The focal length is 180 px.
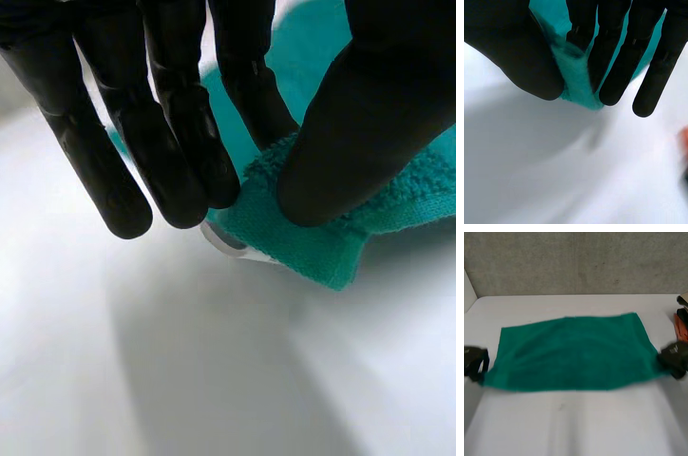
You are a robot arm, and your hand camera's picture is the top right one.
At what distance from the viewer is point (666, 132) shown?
0.269m

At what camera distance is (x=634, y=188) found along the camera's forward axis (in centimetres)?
20.7

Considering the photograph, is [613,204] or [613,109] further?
[613,109]

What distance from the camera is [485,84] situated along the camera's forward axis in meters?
0.173

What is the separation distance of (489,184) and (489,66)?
108 millimetres

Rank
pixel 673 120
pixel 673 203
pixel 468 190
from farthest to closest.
pixel 673 120 → pixel 673 203 → pixel 468 190

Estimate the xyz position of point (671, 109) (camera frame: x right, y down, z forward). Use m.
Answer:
(0.161, -0.004, 0.299)

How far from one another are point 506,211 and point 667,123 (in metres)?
0.243

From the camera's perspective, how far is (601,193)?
0.617 ft

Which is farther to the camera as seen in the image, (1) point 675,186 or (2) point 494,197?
(1) point 675,186

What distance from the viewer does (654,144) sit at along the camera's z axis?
24.6cm

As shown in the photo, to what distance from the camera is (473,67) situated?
0.570ft

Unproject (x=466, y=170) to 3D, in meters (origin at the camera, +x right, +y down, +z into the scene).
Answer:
(-0.086, 0.046, 0.148)

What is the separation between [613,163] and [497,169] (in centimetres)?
12.0

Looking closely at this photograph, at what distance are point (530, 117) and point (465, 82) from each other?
6.4 cm

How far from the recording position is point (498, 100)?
0.571 feet

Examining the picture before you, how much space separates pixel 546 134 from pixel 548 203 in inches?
2.43

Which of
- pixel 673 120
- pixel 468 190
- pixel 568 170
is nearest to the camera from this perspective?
pixel 468 190

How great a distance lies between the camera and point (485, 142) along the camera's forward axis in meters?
0.159

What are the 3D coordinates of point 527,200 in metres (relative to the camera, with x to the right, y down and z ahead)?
(-0.041, 0.076, 0.159)

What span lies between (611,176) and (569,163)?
5.1cm

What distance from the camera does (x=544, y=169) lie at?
0.565 feet

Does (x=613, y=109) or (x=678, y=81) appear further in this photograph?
(x=678, y=81)
